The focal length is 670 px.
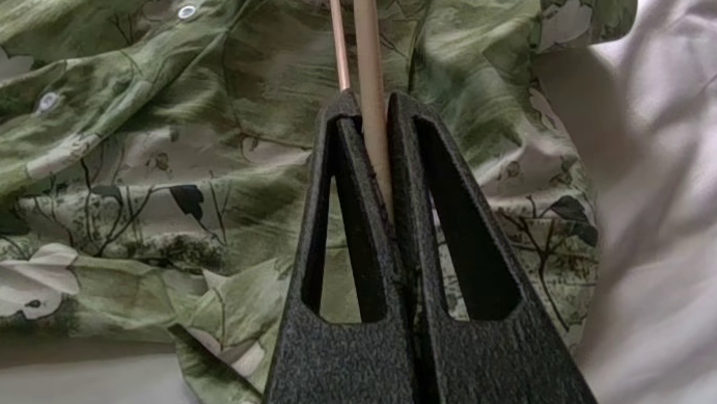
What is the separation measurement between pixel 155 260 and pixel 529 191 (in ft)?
0.64

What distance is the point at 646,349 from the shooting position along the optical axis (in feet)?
1.12

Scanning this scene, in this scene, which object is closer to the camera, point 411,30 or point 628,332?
point 628,332

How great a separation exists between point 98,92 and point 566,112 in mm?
280

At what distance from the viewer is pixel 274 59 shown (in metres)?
0.41

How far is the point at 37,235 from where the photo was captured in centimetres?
35.8

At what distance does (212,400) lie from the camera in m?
0.32

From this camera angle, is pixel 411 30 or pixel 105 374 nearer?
pixel 105 374

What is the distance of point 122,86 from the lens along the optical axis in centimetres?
39.2

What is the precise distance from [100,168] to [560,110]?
269mm

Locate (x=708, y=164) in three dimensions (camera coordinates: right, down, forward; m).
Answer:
(0.199, -0.022, 0.389)

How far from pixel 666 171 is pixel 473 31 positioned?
135 mm

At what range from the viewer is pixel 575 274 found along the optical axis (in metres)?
0.33

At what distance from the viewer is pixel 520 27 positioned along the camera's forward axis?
347 mm

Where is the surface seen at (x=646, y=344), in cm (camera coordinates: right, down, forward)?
(14.2, 6.9, 34.3)

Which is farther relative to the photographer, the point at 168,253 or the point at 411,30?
the point at 411,30

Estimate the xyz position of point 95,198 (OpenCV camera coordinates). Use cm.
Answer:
(-14.0, -0.2, 35.1)

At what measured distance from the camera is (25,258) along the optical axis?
1.106ft

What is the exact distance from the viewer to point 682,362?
338 millimetres

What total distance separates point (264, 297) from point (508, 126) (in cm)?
14.9
